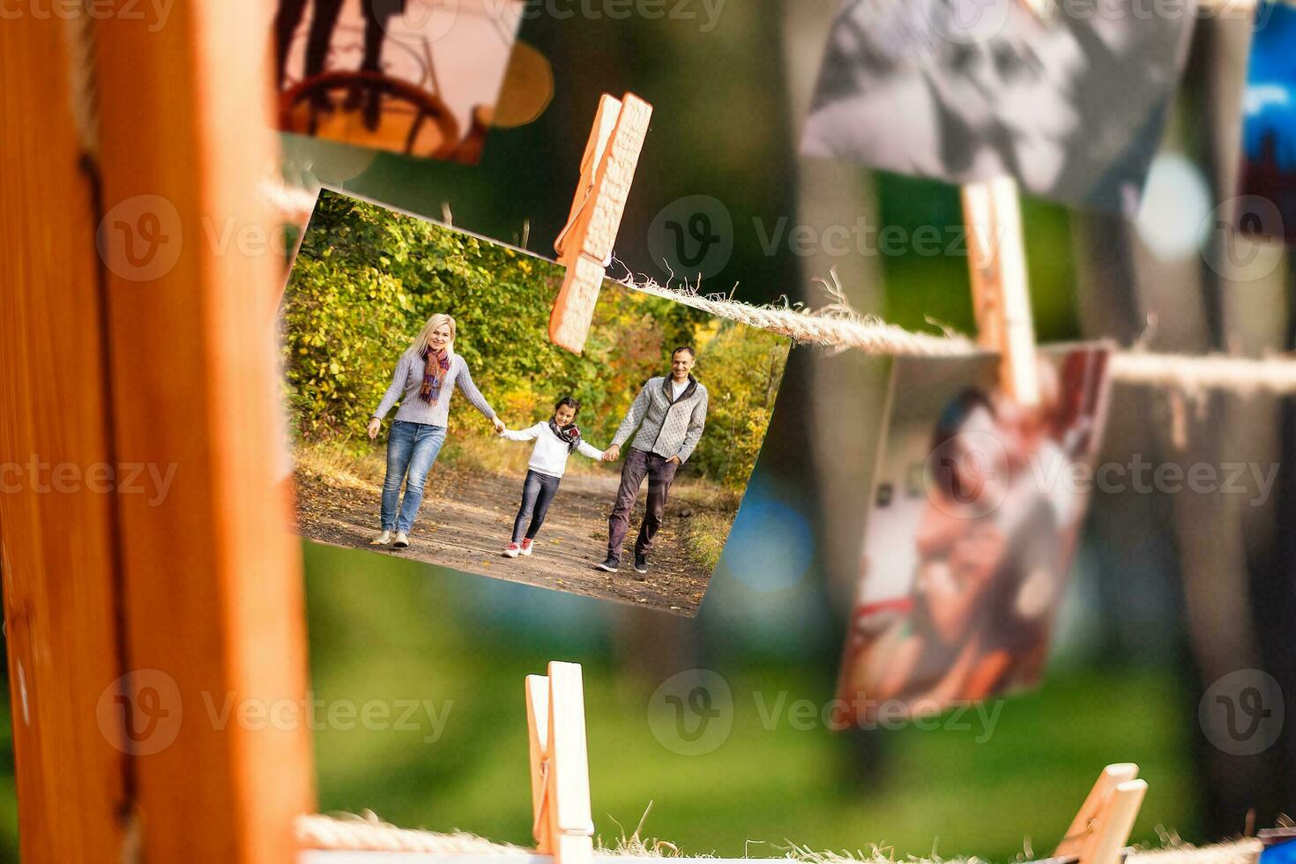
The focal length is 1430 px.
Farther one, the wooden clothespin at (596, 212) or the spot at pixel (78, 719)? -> The wooden clothespin at (596, 212)
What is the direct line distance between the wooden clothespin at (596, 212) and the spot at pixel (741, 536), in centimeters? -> ~11.6 centimeters
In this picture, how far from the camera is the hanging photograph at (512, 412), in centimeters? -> ~41.0 centimeters
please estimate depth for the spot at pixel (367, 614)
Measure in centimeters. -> ~41.9 centimeters
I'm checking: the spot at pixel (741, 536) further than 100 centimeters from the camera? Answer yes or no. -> No
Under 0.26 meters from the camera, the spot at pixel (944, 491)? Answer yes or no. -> No
